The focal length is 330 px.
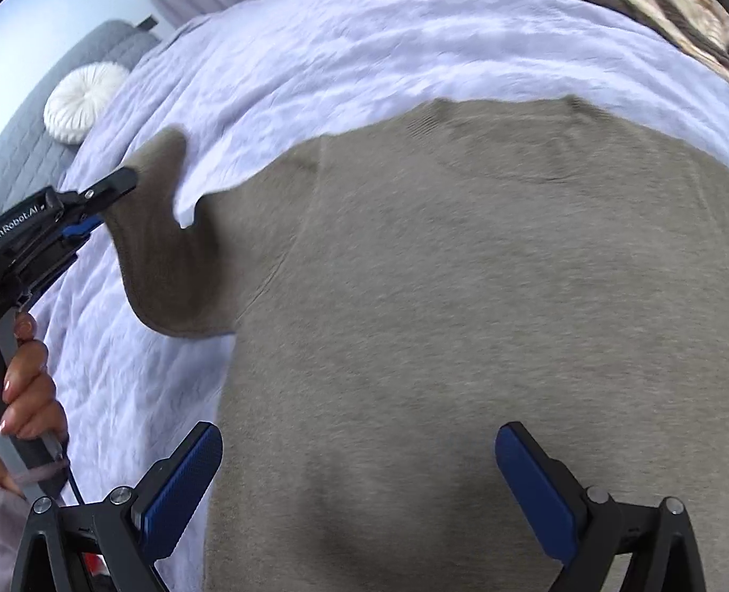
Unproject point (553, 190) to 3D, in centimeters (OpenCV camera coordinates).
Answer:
(13.7, -8.1, 20.3)

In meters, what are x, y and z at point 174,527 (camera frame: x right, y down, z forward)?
(-0.052, 0.061, 0.061)

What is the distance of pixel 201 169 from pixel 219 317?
10.50 inches

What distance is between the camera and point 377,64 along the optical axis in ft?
1.080

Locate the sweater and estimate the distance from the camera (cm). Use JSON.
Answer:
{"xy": [498, 299], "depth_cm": 18.1}

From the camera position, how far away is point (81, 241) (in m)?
0.190

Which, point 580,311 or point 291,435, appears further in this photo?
point 291,435

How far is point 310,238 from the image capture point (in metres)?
0.260

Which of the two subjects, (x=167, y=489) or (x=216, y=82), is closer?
(x=167, y=489)

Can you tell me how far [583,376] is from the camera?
0.146 metres

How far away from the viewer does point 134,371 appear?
1.014 feet

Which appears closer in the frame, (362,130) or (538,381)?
(538,381)

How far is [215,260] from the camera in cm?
29.3

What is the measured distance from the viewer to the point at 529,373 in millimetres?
159

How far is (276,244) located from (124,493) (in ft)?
0.777

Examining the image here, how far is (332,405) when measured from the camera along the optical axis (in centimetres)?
19.7

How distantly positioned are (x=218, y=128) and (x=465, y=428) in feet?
1.725

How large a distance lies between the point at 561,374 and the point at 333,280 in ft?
0.530
